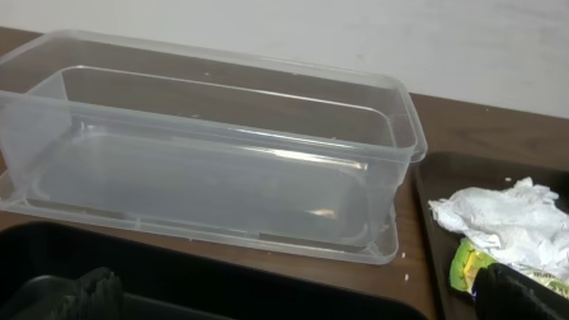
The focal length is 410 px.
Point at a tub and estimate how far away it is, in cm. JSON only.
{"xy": [192, 147], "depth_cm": 28.8}
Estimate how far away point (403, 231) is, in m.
0.36
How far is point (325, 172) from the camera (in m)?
0.29
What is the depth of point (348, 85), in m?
0.38
